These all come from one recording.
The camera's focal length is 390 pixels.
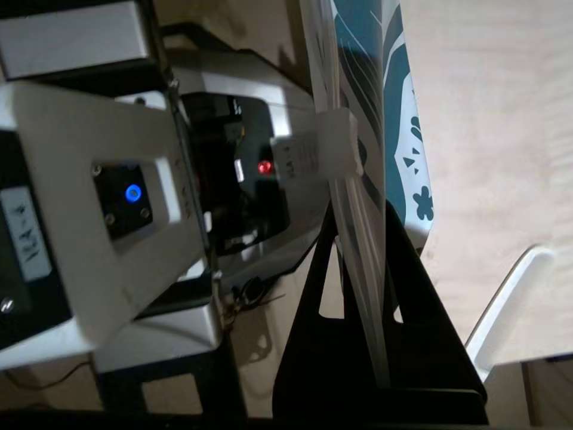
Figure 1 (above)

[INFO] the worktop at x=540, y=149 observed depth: 24.4 cm
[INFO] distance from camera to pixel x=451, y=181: 25.4 cm
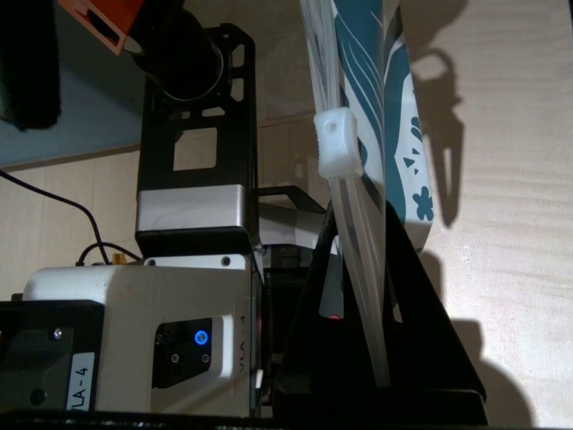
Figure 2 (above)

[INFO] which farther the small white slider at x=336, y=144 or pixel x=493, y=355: pixel x=493, y=355
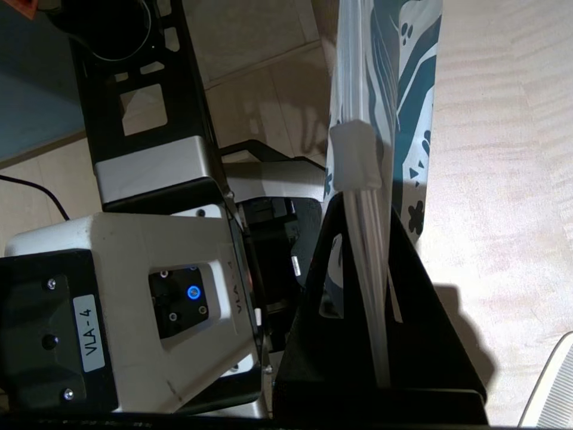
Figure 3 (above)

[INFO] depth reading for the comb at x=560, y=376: 23.7 cm
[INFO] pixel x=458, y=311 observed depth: 26.0 cm
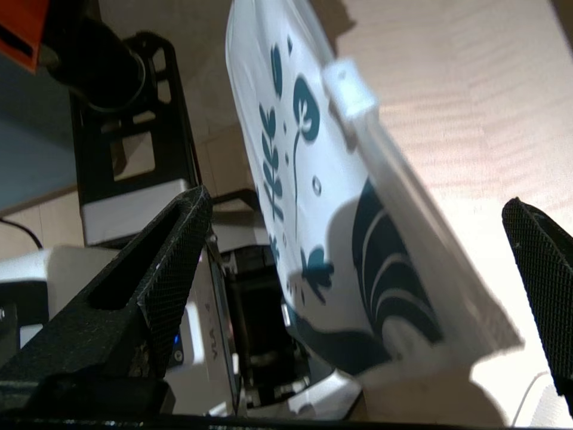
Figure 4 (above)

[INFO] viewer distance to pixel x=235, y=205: 92.8 cm
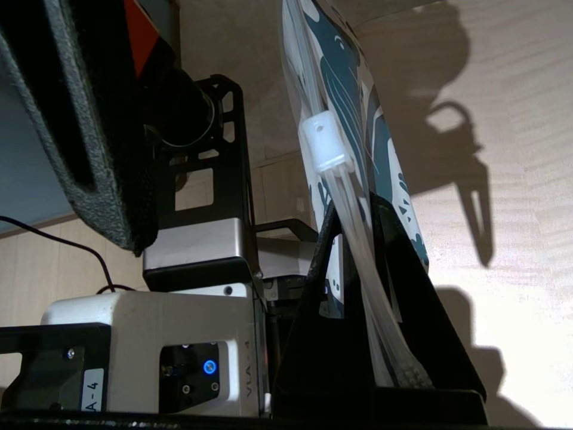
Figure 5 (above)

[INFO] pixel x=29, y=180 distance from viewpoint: 123.6 cm
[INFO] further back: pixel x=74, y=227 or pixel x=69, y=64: pixel x=74, y=227
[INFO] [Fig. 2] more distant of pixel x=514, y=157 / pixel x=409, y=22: pixel x=409, y=22
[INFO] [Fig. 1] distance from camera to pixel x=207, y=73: 75.9 cm
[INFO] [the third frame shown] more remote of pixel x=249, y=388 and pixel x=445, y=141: pixel x=249, y=388
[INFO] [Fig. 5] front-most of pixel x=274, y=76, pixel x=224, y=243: pixel x=224, y=243
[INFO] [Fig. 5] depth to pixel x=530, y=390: 23.6 cm
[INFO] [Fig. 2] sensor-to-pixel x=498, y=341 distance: 23.8 cm
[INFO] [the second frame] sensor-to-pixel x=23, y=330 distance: 21.3 cm
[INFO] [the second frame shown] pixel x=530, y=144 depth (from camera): 25.5 cm
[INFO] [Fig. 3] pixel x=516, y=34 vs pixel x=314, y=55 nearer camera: pixel x=516, y=34
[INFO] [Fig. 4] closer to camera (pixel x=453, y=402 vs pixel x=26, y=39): pixel x=453, y=402
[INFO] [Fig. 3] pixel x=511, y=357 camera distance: 24.8 cm
